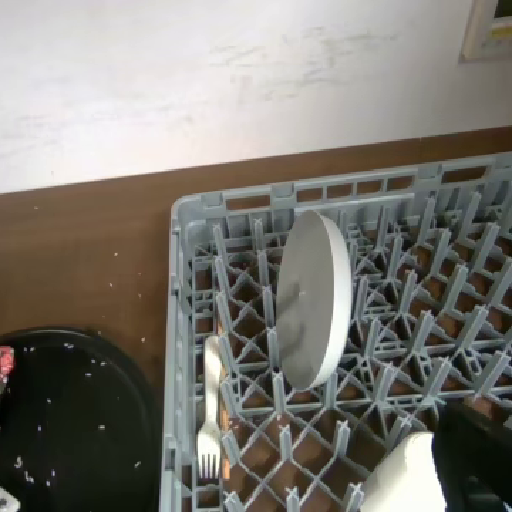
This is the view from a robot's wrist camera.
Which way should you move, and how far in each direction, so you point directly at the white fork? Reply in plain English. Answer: Jog 0in to the right and 12in down.
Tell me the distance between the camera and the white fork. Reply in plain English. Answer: Around 19in.
